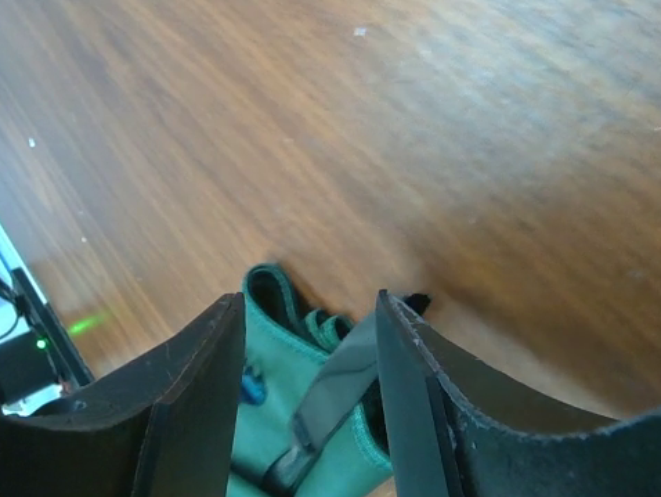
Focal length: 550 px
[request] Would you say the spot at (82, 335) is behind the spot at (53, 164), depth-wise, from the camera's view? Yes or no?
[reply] Yes.
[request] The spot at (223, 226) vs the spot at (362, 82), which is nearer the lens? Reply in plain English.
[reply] That would be the spot at (362, 82).
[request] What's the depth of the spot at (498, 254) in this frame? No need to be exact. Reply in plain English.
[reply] The depth is 14 centimeters.
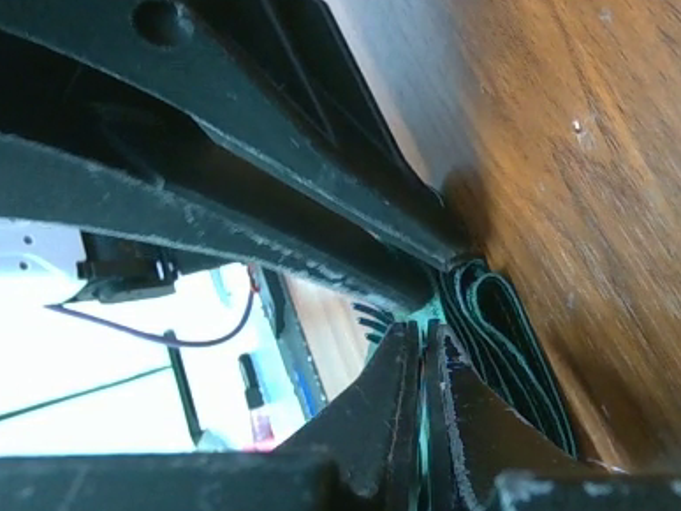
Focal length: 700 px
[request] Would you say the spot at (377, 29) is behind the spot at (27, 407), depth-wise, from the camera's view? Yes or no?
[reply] No.
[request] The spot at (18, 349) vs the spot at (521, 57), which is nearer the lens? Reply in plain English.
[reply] That would be the spot at (521, 57).
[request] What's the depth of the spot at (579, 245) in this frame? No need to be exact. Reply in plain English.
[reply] The depth is 12 centimeters.
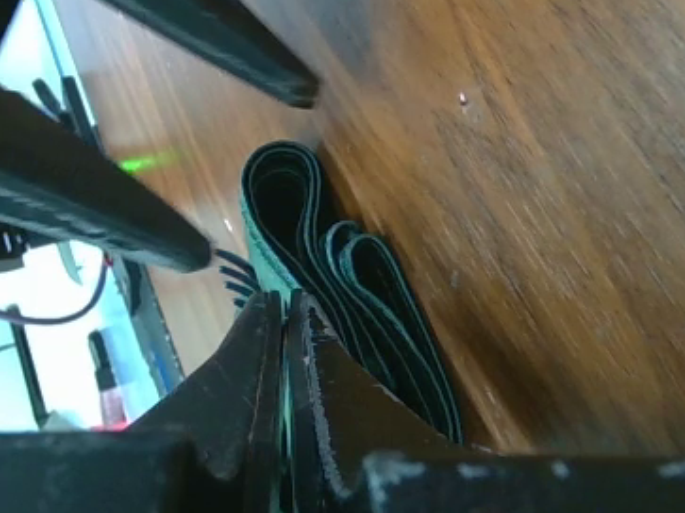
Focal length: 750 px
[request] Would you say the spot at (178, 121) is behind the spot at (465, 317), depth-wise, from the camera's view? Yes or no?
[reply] Yes.
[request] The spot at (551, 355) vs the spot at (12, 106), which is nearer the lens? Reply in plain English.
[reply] That would be the spot at (551, 355).
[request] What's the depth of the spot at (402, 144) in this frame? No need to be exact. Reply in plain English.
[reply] The depth is 14 centimeters.
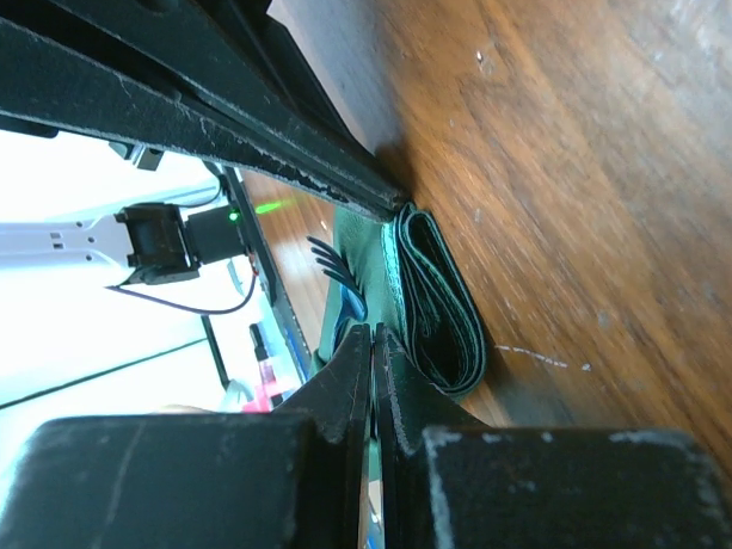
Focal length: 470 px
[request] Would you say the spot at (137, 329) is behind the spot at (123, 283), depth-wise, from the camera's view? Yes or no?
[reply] Yes.
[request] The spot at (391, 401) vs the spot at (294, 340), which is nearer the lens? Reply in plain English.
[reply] That would be the spot at (391, 401).
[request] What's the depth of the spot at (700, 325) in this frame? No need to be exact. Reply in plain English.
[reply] The depth is 7 centimeters.
